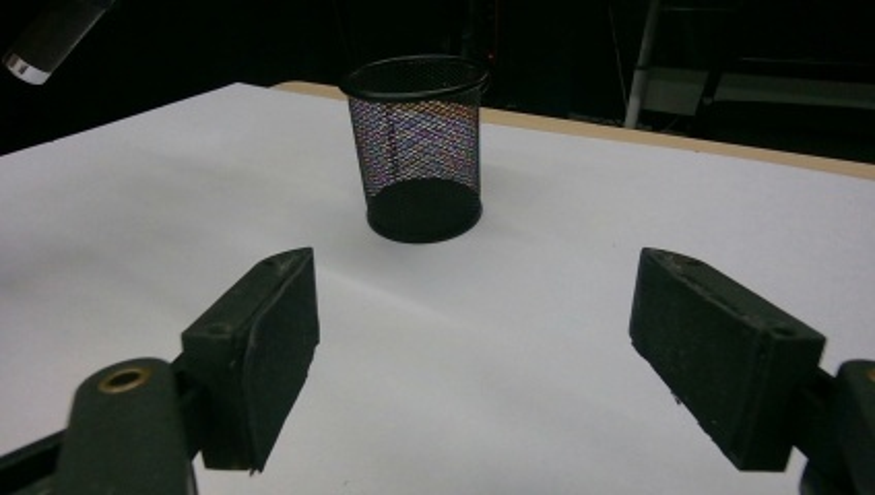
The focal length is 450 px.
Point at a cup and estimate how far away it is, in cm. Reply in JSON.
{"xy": [438, 176], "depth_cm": 27.0}
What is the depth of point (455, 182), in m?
0.28
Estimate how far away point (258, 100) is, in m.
0.57
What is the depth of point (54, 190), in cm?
38.7
